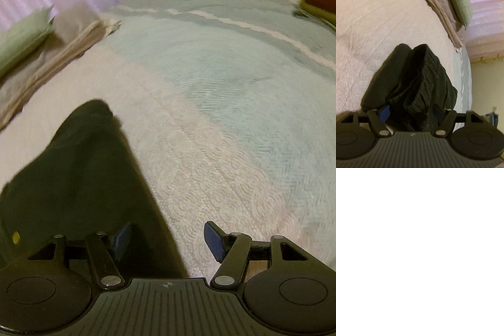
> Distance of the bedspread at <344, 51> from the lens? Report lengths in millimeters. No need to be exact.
119
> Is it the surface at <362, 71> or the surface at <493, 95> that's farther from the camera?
surface at <493, 95>
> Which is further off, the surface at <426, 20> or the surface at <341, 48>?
surface at <426, 20>
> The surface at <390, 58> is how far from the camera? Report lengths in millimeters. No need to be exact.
187
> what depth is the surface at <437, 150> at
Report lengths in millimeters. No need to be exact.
47
